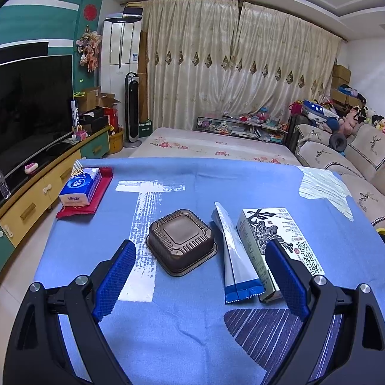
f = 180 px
| the red mat near column 96, row 198 depth value (millimeters) | 261 |
| closest to lens, the long flat foil pouch near column 236, row 260 or the soft blue-and-white tissue pack near column 80, row 187 | long flat foil pouch |
| depth at the tabletop near column 230, row 183 (millimeters) | 319 |
| depth to the dark brown square plastic tray near column 182, row 241 (millimeters) | 184 |
| the point at column 264, row 122 observed depth (millimeters) | 2303 |
| depth at the point at column 236, row 82 (millimeters) | 2249 |
